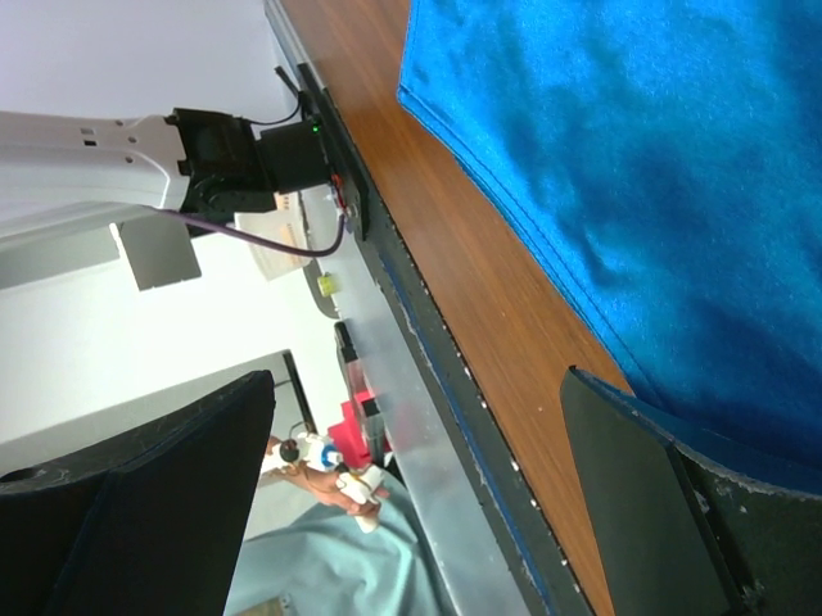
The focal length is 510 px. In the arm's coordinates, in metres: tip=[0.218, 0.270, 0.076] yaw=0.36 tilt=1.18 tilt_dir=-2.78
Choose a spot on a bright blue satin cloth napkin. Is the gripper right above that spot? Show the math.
Bright blue satin cloth napkin: at (640, 137)
Spot straight below the gripper: (587, 317)
Gap right in the picture ≈ -0.009 m (measured in the arm's xy plane; from this camera angle, the point appears right of the landing spot)
Gap up in the picture ≈ 0.059 m
Picture right, in the arm's axes = (cos(yaw), sin(yaw)) = (cos(0.36), sin(0.36)) = (0.936, 0.352)
Picture up, in the arm's axes = (-sin(yaw), cos(yaw)) = (-0.352, 0.936)
Move = gap right × picture right + gap up × picture up = -0.009 × (0.936, 0.352) + 0.059 × (-0.352, 0.936) = (-0.029, 0.052) m
Goal = tip + move = (0.218, 0.270) + (-0.029, 0.052) = (0.189, 0.322) m
Distance to move = √((-0.029)² + 0.052²) = 0.060 m
Lined up (within 0.02 m)? 0.060 ≥ 0.02, so no
